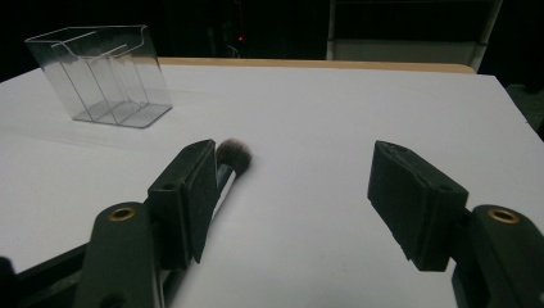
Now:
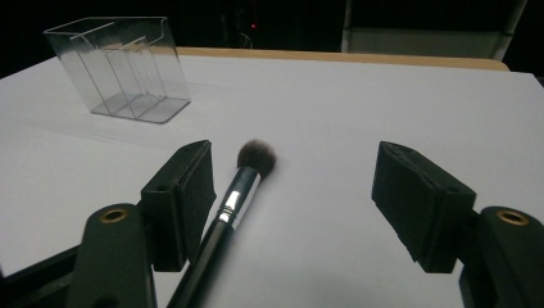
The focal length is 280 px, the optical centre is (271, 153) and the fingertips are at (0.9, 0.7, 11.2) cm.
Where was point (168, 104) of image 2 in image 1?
[150, 110]
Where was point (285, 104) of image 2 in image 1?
[264, 107]
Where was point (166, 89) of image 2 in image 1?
[148, 96]
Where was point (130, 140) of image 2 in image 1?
[111, 145]
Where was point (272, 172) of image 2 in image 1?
[248, 170]
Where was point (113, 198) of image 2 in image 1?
[92, 199]
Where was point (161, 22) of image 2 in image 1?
[141, 30]
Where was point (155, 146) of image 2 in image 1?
[137, 150]
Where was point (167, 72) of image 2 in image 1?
[149, 80]
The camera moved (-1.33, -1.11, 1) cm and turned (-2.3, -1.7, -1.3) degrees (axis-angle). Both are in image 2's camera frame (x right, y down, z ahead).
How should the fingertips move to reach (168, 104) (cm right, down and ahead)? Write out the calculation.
Same point in image 1: (150, 110)
Lens distortion: small
Without the rotation = (150, 110) rotated by (2.3, 1.7, 1.3) degrees = (160, 96)
Parallax in x = 160 - 168 = -8 px, too small to triangulate
Depth ~ 31.9 cm
Right of the camera = (x - centre x) * depth / focal length = (168 - 271) * 31.9 / 280 = -11.7 cm
Down from the camera = (y - centre y) * depth / focal length = (104 - 153) * 31.9 / 280 = -5.6 cm
Offset = (right, down, depth) - fingertips = (-11.7, -5.6, 31.9) - (0.9, 0.7, 11.2) = (-12.6, -6.3, 20.7) cm
If I closed now, would that point be between the fingertips? no
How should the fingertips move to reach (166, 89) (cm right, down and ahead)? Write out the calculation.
Same point in image 1: (148, 96)
Lens distortion: small
Without the rotation = (148, 96) rotated by (2.3, 1.7, 1.3) degrees = (158, 82)
Parallax in x = 158 - 166 = -8 px, too small to triangulate
Depth ~ 31.0 cm
Right of the camera = (x - centre x) * depth / focal length = (166 - 271) * 31.0 / 280 = -11.6 cm
Down from the camera = (y - centre y) * depth / focal length = (89 - 153) * 31.0 / 280 = -7.1 cm
Offset = (right, down, depth) - fingertips = (-11.6, -7.1, 31.0) - (0.9, 0.7, 11.2) = (-12.5, -7.8, 19.8) cm
If I closed now, would that point be between the fingertips? no
